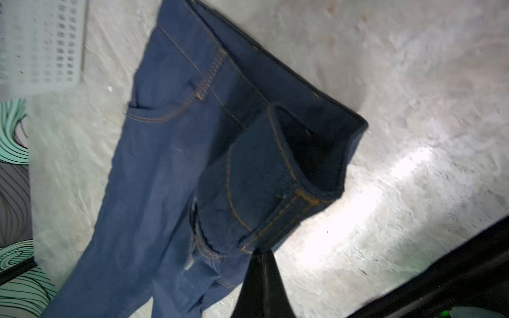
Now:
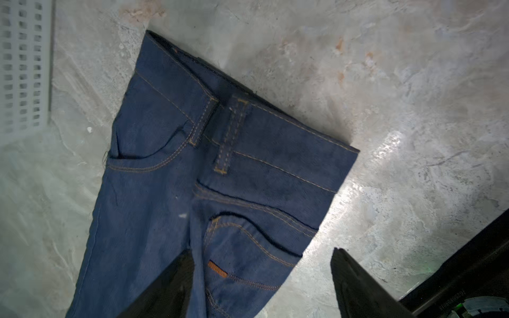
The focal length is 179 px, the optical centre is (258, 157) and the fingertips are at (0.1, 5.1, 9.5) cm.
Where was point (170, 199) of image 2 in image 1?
[175, 151]
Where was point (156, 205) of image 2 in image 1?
[162, 156]
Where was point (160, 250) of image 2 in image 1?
[162, 203]
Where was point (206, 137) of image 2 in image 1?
[213, 91]
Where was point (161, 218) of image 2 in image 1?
[166, 169]
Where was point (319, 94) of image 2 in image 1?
[308, 61]
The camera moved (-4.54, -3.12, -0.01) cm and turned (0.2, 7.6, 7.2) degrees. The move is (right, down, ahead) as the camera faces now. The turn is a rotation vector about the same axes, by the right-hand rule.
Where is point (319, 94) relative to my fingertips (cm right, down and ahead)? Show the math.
Match in image 1: (308, 61)
Lens distortion: small
Corrected for the turn = (308, 61) rotated by (-0.2, -7.6, -7.2) degrees = (271, 60)
Parallax in x = 271 - 319 = -48 px
Pixels from centre = 271 - 258 = 13 px
Depth = (focal length · move right - pixels from centre · move ahead) / parallax = (179 · (-4.54) - 13 · (-0.01)) / (-48) = (-812.66 - (-0.13)) / (-48) = -812.53 / (-48) = 16.9 cm
Right of the camera ≈ 5.7 cm
Down from the camera ≈ -5.6 cm
From the fingertips = (right, down, depth) - fingertips = (5.7, -5.6, 16.9) - (0.1, 5.1, 9.5) = (5.6, -10.7, 7.4) cm
Between the fingers? no
